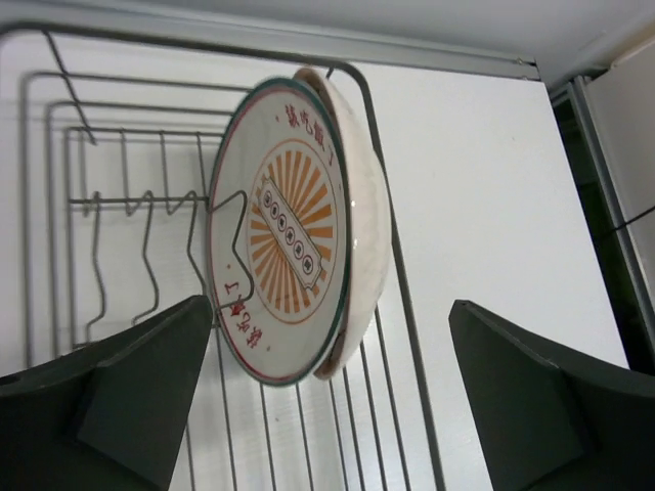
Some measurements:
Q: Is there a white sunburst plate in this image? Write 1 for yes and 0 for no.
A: 1
